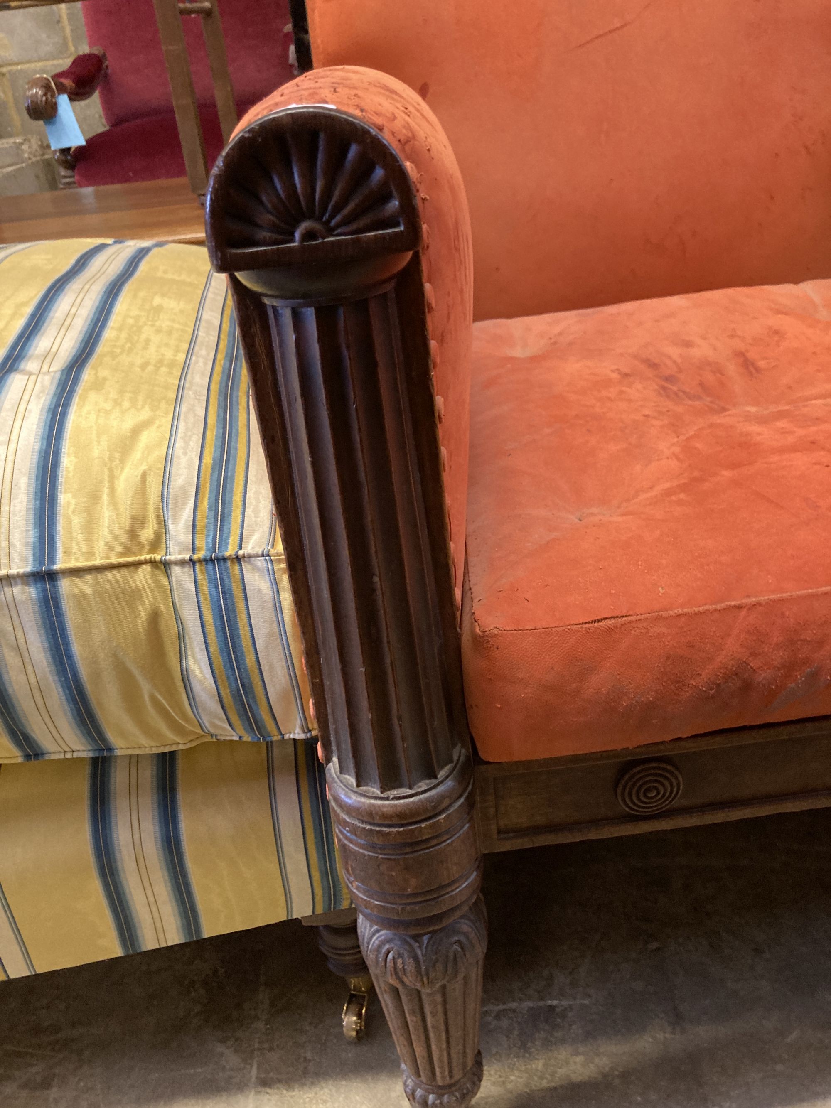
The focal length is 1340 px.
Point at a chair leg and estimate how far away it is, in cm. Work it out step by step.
Location: (349, 969)
Edge pixels: (337, 925), (362, 1037)
Apparent size = √((362 - 337)² + (1037 - 925)²) = 115 px
Real size ≈ 11.8 cm
Depth = focal length × real size / apparent size = 1340 × 11.8 / 115 = 137.5 cm
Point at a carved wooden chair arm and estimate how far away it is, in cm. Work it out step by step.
Location: (65, 83)
Edge pixels: (25, 109), (105, 59)
Apparent size = √((105 - 25)² + (109 - 59)²) = 94 px
Real size ≈ 21.3 cm
Depth = focal length × real size / apparent size = 1340 × 21.3 / 94 = 303.6 cm
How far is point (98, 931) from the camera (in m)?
1.274
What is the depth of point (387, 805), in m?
1.016
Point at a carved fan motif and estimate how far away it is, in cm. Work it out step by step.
Location: (311, 193)
Edge pixels: (226, 202), (390, 184)
Apparent size = √((390 - 226)² + (202 - 184)²) = 165 px
Real size ≈ 9.8 cm
Depth = focal length × real size / apparent size = 1340 × 9.8 / 165 = 79.6 cm
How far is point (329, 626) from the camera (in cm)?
96.5
